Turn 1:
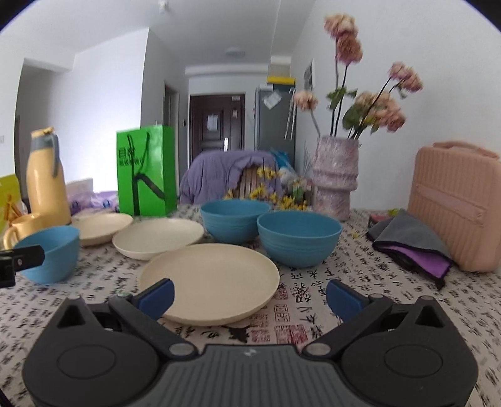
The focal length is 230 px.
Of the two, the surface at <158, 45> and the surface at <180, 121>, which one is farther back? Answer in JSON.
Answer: {"result": "surface at <180, 121>"}
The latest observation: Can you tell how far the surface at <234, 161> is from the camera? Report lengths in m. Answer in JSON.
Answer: {"result_m": 1.33}
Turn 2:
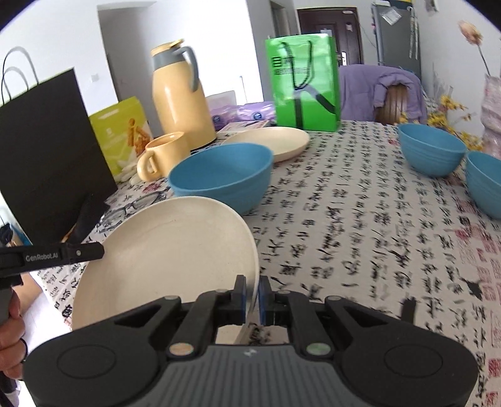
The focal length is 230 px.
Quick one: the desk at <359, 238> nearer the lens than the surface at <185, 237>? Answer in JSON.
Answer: {"result": false}
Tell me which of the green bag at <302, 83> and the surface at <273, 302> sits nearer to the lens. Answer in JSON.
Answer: {"result": "surface at <273, 302>"}
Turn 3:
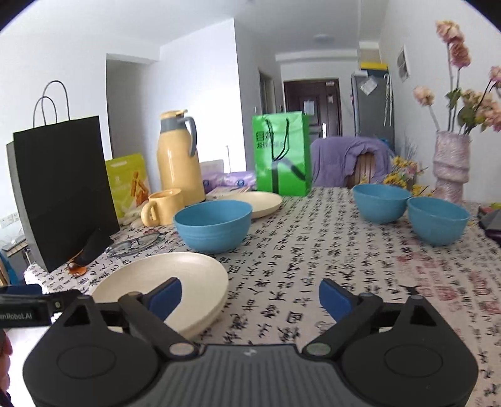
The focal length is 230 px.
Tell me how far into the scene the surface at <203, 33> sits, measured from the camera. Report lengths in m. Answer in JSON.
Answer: {"result_m": 2.52}
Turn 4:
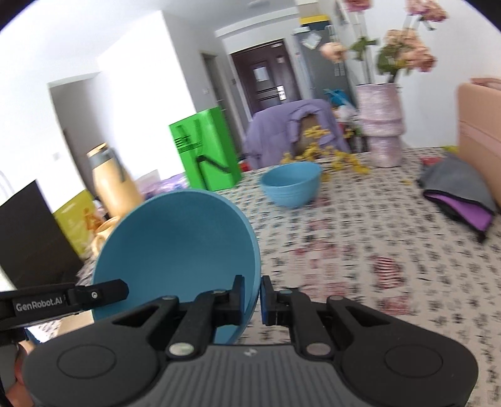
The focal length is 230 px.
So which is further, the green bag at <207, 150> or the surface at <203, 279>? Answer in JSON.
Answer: {"result": "green bag at <207, 150>"}
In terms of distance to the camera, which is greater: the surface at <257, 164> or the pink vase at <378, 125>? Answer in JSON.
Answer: {"result": "surface at <257, 164>"}
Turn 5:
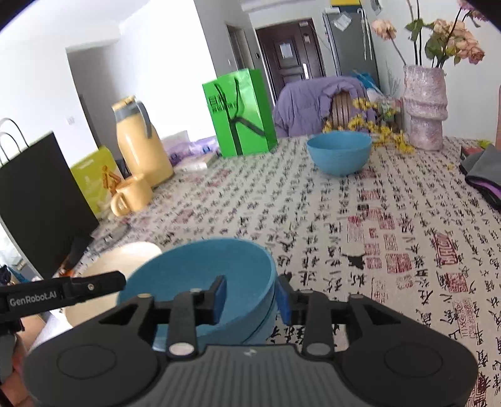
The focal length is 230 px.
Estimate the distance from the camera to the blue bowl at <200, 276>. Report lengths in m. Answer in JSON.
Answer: {"result_m": 0.23}
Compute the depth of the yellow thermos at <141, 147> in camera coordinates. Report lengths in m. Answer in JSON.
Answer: {"result_m": 0.67}
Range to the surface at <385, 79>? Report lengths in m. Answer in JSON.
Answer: {"result_m": 1.95}
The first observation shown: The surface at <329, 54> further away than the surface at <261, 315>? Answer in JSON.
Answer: {"result": true}
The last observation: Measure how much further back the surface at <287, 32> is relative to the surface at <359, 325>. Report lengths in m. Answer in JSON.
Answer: {"result_m": 3.49}
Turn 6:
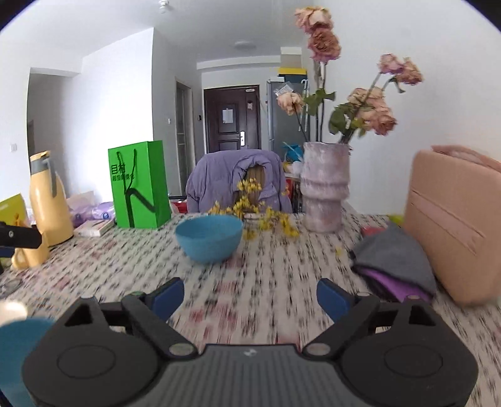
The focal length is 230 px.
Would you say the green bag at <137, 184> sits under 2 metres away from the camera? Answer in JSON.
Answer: {"result": true}
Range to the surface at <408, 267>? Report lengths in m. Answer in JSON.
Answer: {"result_m": 0.33}
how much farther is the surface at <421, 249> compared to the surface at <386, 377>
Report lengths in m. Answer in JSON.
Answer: {"result_m": 0.33}
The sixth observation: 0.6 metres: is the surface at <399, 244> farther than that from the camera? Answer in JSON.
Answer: {"result": false}
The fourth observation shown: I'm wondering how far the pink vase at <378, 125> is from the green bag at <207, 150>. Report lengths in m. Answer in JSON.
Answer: {"result_m": 0.54}
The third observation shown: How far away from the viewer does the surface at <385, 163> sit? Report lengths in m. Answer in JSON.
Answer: {"result_m": 1.15}
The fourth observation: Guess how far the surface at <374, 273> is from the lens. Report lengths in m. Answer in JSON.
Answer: {"result_m": 0.31}
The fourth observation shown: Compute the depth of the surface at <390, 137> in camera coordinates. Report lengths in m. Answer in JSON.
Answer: {"result_m": 0.54}
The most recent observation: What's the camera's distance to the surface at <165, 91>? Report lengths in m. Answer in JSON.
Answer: {"result_m": 2.86}
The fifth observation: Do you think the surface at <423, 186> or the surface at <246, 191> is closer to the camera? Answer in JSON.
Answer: {"result": "surface at <423, 186>"}
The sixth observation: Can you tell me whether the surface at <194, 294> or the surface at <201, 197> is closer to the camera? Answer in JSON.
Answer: {"result": "surface at <194, 294>"}
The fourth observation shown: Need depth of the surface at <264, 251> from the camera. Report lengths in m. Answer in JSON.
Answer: {"result_m": 0.44}
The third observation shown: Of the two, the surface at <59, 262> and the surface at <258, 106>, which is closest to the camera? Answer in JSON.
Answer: {"result": "surface at <59, 262>"}
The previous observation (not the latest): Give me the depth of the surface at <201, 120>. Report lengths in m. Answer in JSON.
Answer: {"result_m": 2.98}
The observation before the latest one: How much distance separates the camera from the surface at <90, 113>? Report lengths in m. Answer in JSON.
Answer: {"result_m": 3.37}
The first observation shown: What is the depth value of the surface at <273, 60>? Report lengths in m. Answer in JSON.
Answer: {"result_m": 3.26}
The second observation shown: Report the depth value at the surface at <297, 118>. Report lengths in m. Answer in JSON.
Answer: {"result_m": 0.60}
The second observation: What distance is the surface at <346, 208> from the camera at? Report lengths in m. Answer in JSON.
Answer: {"result_m": 0.31}
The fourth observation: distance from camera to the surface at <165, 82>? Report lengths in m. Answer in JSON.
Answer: {"result_m": 2.57}
